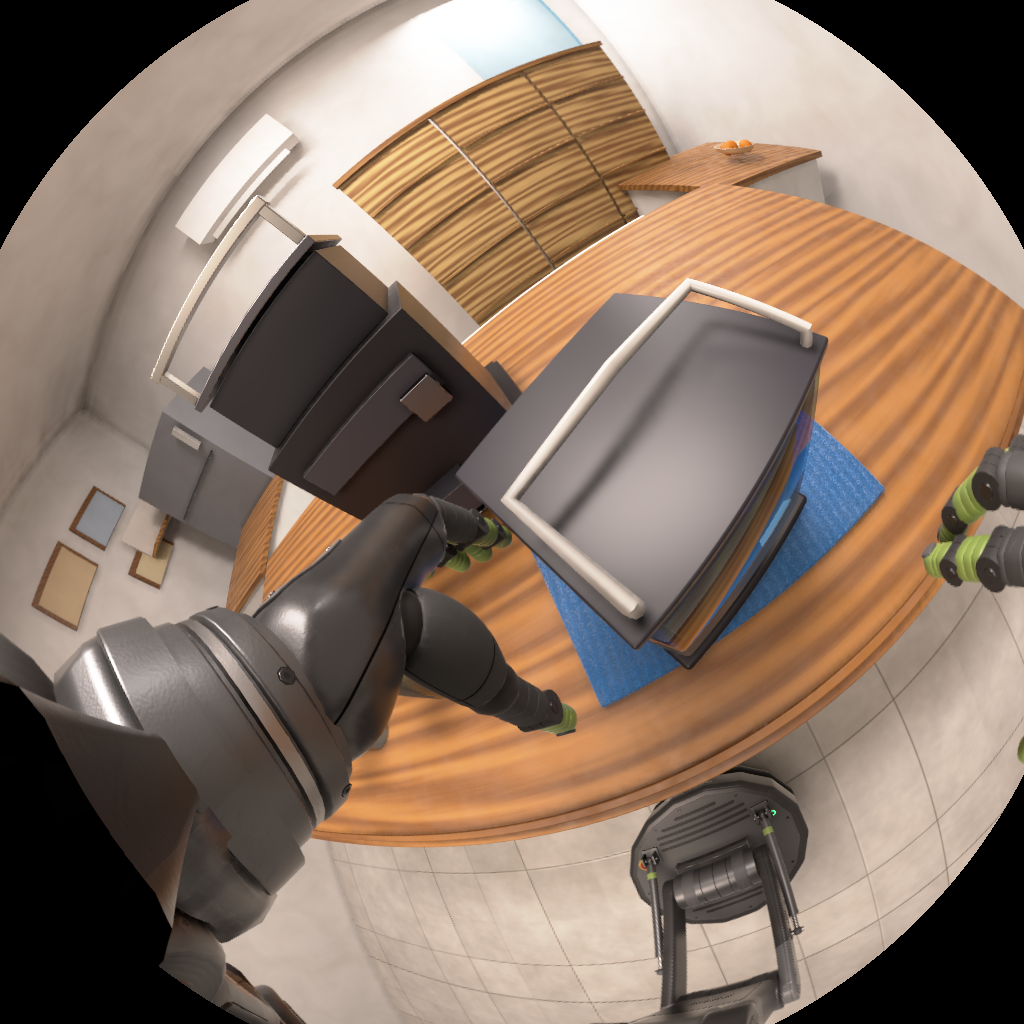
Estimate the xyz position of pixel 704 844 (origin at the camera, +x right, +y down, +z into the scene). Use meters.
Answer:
(0.514, 0.888, 0.513)

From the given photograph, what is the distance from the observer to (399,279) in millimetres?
2019

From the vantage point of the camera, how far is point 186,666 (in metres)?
0.037

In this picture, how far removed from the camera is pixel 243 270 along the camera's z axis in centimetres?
148.4

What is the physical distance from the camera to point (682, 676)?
1.035ft

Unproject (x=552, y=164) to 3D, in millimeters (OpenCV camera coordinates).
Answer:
(223, -1918, 1217)

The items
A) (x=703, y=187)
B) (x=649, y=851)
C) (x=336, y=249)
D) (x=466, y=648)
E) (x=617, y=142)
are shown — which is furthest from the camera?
(x=617, y=142)

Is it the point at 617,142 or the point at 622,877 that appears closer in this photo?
the point at 622,877

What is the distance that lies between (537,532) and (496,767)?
39.5 cm

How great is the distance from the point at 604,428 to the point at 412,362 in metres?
0.280

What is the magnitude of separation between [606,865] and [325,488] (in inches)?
58.90

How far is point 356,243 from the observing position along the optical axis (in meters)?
1.712

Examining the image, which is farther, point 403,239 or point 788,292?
point 403,239

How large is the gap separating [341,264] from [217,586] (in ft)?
9.857

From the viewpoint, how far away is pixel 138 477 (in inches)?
69.15

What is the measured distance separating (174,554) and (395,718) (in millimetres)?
2877

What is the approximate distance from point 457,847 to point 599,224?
11.296ft

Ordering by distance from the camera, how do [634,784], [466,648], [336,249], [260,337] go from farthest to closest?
1. [336,249]
2. [260,337]
3. [634,784]
4. [466,648]

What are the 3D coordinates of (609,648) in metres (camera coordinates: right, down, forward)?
(0.113, 0.159, 0.371)

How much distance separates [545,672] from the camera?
16.17 inches

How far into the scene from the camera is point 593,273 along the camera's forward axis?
761mm

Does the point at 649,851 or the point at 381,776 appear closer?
the point at 381,776

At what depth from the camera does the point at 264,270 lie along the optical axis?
156.3 cm
